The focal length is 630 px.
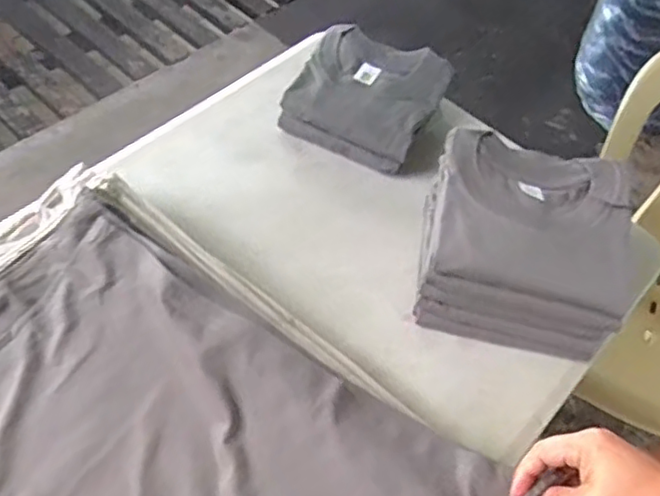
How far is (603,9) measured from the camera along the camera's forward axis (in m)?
2.005

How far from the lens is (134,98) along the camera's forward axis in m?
2.041

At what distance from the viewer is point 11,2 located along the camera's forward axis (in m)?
2.383

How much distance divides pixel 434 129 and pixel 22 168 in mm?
1255

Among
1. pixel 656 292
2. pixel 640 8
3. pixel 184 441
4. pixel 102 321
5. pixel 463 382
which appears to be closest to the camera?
pixel 184 441

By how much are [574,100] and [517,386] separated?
185.4cm

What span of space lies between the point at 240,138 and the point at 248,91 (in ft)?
0.333

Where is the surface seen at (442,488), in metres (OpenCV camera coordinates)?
(0.095, 0.204, 0.531)

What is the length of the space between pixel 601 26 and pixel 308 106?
1.599 m

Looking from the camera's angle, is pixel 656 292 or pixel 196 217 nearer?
pixel 196 217

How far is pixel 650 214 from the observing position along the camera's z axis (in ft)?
4.136

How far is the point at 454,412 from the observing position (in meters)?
0.655

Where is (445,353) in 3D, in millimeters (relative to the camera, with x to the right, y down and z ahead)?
(127, 116, 687)

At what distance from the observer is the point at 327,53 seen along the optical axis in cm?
87.5

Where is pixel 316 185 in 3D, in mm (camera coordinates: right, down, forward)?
(-17, -79, 794)

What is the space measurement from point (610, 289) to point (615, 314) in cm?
3.1

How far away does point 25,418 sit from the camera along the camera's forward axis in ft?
1.817

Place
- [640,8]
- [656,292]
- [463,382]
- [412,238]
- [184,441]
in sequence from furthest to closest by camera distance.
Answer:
[640,8]
[656,292]
[412,238]
[463,382]
[184,441]

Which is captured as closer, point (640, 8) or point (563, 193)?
point (563, 193)

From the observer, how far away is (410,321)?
2.323 ft

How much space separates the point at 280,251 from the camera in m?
0.744

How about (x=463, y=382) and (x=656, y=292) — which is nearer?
(x=463, y=382)

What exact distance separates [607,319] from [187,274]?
0.414 m
